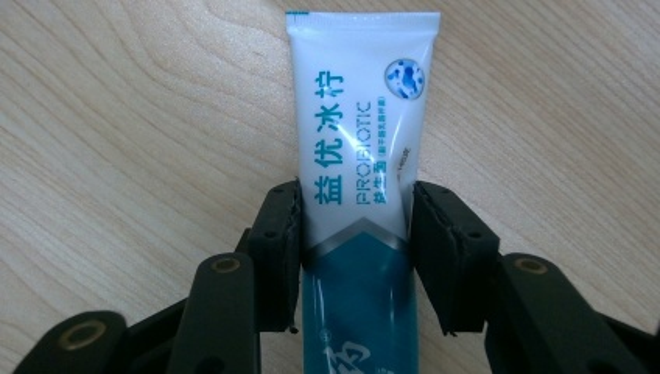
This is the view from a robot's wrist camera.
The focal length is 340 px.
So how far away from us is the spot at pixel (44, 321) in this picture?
112 millimeters.

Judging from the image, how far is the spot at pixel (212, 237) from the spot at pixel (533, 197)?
107 millimeters.

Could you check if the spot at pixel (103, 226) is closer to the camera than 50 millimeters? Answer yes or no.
No.

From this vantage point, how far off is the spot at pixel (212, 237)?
112 millimeters.

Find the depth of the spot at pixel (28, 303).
111 millimeters.

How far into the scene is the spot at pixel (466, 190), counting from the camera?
112 millimeters.

